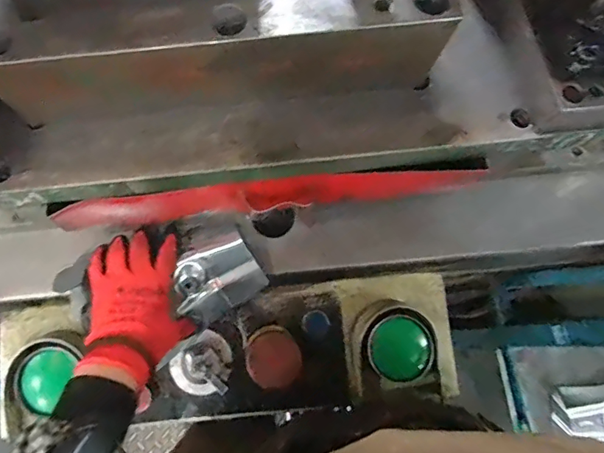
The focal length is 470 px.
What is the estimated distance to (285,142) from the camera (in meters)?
0.445

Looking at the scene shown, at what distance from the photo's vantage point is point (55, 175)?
404mm

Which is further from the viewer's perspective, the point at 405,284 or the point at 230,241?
the point at 405,284

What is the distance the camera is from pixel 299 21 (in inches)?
13.55

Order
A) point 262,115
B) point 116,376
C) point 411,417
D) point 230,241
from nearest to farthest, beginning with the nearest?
point 116,376 < point 262,115 < point 230,241 < point 411,417

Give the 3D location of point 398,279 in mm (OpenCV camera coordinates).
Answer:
(107, 56, 565)

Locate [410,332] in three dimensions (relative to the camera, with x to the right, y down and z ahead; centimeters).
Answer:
(11.7, 11.3, 56.1)

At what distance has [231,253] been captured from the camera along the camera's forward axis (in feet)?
1.677

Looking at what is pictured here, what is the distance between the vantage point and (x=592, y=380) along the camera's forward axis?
1.024 m

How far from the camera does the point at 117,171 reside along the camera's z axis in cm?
42.1

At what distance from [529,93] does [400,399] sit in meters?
0.349

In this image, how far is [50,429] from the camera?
1.067 ft

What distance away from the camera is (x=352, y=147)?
456 mm

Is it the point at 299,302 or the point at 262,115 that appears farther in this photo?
the point at 299,302

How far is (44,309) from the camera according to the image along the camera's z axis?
0.526 metres

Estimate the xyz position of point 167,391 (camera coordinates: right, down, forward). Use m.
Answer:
(-0.151, 0.179, 0.539)

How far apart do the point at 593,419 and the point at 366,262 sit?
1.978 feet

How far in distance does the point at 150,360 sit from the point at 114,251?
123mm

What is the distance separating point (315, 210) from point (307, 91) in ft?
0.534

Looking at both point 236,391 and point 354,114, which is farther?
point 236,391

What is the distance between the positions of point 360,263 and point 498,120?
213 millimetres

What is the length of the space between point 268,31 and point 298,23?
24 millimetres

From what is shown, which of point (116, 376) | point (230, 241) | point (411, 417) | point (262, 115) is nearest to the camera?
point (116, 376)
